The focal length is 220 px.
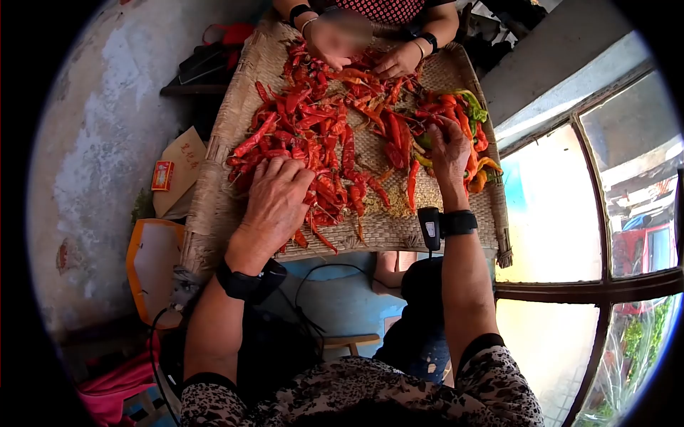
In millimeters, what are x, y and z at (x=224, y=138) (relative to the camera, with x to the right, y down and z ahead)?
(-207, -123, 273)

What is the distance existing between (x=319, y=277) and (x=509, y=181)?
947 mm

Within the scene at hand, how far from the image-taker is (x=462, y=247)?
0.994 feet

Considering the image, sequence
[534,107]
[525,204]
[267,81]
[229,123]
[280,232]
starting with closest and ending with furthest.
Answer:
[280,232] < [229,123] < [267,81] < [534,107] < [525,204]

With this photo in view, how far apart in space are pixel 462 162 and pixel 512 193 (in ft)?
2.596

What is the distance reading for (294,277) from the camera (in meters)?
0.668

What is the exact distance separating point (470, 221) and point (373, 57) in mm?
469

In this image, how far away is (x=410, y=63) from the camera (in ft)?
1.325

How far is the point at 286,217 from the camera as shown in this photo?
0.246 meters

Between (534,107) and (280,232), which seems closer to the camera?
(280,232)

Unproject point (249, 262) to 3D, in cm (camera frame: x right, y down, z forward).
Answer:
(-12.4, 4.9, 22.1)

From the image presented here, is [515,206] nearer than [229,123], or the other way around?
[229,123]

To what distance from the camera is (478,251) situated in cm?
29.9

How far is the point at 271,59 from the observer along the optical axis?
359mm

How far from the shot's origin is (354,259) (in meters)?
0.769

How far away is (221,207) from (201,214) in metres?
0.043

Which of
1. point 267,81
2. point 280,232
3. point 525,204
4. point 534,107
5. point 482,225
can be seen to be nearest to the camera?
point 280,232

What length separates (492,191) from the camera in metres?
0.456

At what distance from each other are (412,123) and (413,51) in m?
0.189

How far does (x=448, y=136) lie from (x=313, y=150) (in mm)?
228

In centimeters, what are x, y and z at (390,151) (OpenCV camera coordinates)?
(6.1, -13.4, 41.8)

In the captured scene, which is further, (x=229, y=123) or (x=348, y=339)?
(x=348, y=339)

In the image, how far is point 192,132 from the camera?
0.504m
